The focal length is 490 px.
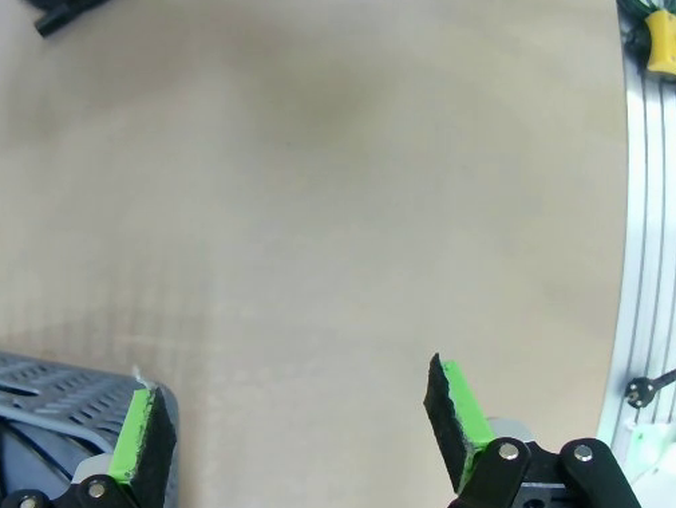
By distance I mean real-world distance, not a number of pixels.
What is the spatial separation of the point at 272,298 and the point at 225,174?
0.281ft

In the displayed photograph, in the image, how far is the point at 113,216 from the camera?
0.990 feet

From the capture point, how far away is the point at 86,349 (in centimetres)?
29.9

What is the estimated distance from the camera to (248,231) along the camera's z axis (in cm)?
30.8

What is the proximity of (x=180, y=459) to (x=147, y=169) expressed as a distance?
0.199m

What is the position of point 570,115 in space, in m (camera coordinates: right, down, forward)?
(0.174, -0.102, 0.324)

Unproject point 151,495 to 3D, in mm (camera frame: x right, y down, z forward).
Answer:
(-43, 57, 99)

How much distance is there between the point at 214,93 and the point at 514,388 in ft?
0.947

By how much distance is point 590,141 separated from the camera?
0.325 meters

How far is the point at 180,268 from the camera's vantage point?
30.4 cm

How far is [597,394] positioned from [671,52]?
0.395 metres

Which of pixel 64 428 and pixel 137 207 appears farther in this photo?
pixel 137 207

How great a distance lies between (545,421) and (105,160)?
1.189 feet

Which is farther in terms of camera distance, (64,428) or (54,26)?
(54,26)

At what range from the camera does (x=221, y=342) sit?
0.305 metres

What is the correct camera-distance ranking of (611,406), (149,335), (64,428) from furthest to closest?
(611,406) → (149,335) → (64,428)

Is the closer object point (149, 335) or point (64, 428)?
point (64, 428)

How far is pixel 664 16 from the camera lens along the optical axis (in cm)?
42.6

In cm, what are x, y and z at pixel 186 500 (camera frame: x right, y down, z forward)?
(-10.5, 17.4, 30.1)

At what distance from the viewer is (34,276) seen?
0.297m

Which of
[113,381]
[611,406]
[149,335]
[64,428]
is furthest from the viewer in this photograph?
[611,406]

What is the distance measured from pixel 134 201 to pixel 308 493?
0.761 feet

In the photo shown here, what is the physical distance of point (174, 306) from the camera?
30.4 cm
